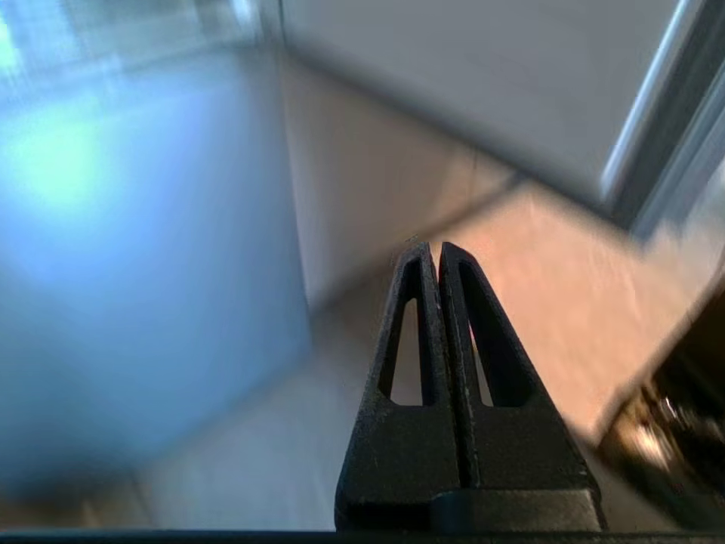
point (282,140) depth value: 31 inches.
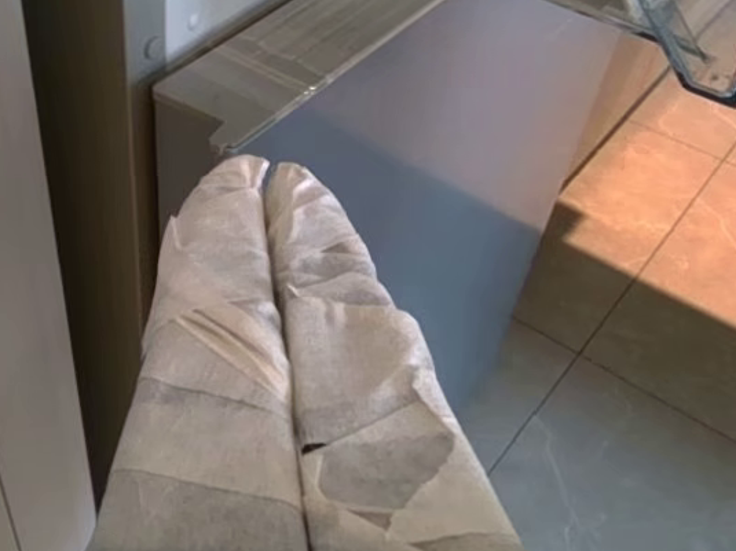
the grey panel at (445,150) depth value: 24 inches.
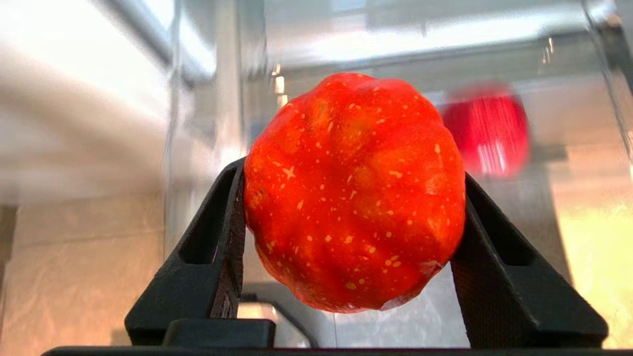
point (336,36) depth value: 15 inches.
